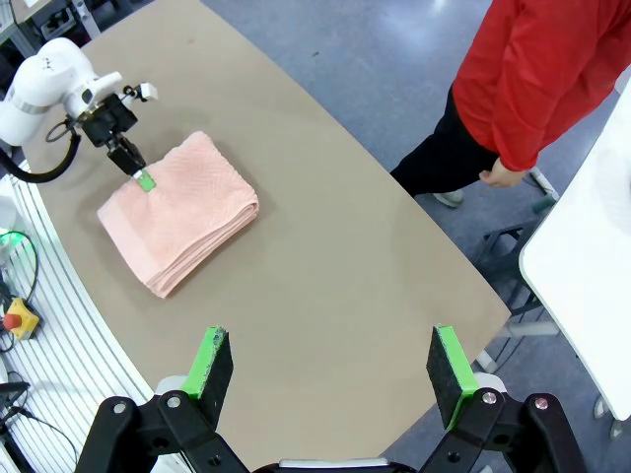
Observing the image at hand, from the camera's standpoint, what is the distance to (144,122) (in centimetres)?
67.6

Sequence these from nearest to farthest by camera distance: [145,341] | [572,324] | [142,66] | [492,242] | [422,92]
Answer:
[145,341] < [572,324] < [142,66] < [492,242] < [422,92]

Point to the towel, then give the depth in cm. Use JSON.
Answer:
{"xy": [180, 212], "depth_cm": 57.7}

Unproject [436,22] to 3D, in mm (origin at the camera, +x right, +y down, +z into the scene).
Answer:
(818, -1506, 2019)

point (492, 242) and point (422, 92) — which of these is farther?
point (422, 92)

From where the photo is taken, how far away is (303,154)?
0.679m

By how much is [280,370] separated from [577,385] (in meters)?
1.840

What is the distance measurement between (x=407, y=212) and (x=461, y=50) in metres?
1.934

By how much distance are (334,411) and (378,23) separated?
2.213 metres

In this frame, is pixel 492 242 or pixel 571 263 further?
pixel 492 242

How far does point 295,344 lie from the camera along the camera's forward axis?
59.2 centimetres

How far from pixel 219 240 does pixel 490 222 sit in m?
1.527

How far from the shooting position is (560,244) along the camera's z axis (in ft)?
2.232

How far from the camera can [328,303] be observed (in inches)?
24.15

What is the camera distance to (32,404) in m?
0.632

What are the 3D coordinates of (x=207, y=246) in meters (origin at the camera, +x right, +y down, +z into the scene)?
(-0.186, 0.008, 0.587)

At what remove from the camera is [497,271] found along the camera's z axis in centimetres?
132.2

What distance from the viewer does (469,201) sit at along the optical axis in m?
1.704
